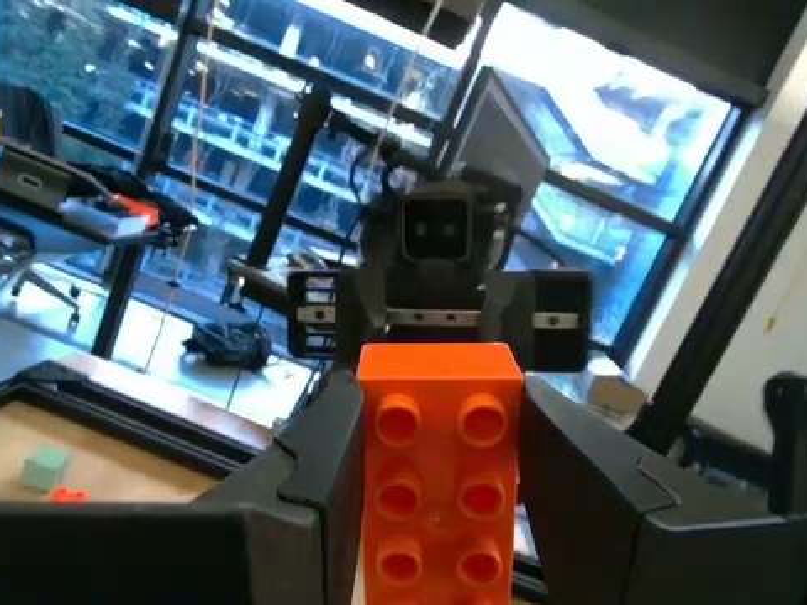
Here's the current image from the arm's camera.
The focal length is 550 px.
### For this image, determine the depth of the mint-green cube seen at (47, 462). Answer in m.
It's about 0.548m away.

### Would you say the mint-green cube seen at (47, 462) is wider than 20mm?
Yes.

